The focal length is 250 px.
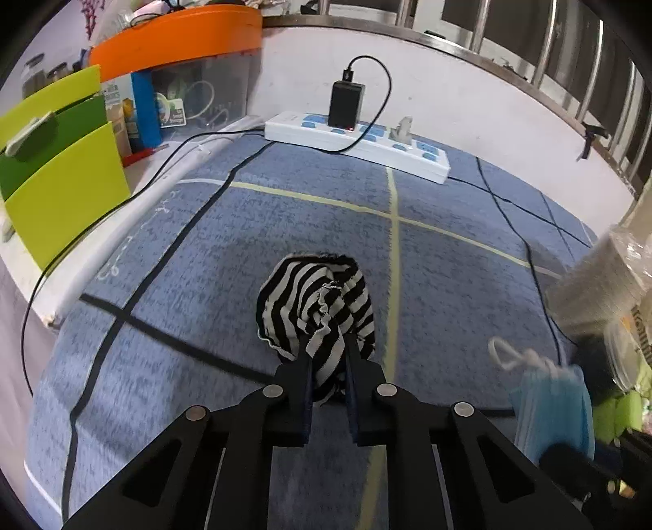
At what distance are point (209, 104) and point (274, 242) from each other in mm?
313

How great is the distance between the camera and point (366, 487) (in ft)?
0.290

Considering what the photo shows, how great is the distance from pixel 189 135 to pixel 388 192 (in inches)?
12.63

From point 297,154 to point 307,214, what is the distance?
0.126 m

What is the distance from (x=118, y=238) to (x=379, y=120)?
445 millimetres

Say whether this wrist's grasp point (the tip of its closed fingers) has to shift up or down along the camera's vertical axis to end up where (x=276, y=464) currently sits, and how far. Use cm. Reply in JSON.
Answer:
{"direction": "down", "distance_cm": 5.3}

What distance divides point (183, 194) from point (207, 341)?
156 millimetres

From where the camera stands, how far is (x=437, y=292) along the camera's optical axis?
0.554ft

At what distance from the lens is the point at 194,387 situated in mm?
108

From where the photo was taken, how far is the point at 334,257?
0.137m

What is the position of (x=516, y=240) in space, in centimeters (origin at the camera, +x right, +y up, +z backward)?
(22.7, 4.4, -23.3)

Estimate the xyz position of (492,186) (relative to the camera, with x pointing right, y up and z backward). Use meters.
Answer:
(0.269, 0.145, -0.321)

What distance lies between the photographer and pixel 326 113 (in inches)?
15.89

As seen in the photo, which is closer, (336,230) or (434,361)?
(434,361)

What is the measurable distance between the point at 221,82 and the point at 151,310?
15.08 inches

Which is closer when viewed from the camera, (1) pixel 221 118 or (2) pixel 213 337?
(2) pixel 213 337

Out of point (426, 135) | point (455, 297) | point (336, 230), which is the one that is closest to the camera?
point (455, 297)

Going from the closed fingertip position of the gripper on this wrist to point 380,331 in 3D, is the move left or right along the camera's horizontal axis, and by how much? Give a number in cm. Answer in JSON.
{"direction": "right", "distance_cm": 3.3}

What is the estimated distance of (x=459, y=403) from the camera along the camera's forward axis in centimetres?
6.6

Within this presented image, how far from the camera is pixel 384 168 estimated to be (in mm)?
285

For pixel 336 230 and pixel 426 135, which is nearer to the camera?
pixel 336 230

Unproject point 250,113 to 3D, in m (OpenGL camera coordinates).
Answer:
(-0.155, 0.340, -0.425)

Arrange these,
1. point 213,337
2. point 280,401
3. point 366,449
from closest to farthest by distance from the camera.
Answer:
point 280,401 < point 366,449 < point 213,337

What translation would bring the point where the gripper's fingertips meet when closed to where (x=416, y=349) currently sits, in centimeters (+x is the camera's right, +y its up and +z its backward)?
(5.5, -0.9, -0.9)

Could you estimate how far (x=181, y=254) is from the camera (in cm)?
15.9

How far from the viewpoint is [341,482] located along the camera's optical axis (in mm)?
90

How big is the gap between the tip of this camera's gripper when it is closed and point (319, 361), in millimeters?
32
